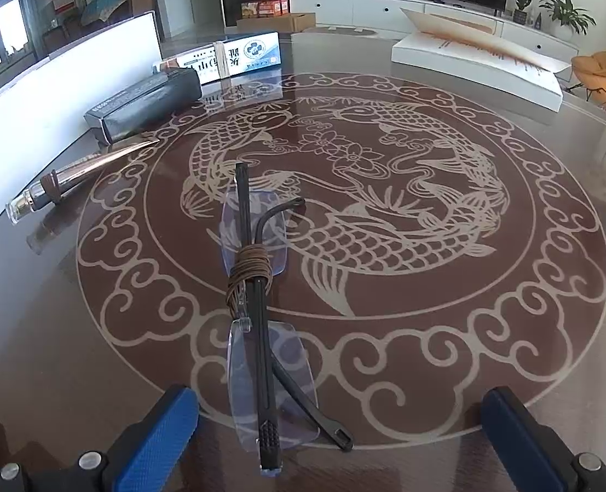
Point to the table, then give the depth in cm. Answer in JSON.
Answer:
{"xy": [524, 365], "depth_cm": 10.9}

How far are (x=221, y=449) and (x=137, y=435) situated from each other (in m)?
0.04

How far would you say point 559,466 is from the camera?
49mm

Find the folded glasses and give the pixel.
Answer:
(258, 332)

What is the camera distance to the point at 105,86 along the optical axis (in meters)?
0.31

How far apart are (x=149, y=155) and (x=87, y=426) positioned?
0.667 feet

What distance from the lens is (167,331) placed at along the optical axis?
13.5 cm

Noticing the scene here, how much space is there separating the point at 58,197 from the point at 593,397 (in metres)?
0.36

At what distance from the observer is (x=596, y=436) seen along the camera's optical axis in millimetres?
80

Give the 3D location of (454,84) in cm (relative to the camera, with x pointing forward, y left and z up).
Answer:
(31.1, -15.7, 18.2)

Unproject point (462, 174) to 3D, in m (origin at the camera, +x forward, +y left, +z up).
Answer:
(0.194, -0.099, 0.048)

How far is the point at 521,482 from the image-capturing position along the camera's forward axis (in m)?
0.06

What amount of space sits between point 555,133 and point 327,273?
27.8 cm

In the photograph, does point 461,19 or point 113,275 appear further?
point 461,19

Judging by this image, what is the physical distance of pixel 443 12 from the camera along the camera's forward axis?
1989 millimetres

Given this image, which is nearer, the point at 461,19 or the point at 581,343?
the point at 581,343

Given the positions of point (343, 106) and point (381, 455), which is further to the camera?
point (343, 106)

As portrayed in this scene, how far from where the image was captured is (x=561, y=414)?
0.300 ft

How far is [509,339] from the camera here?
11.7cm
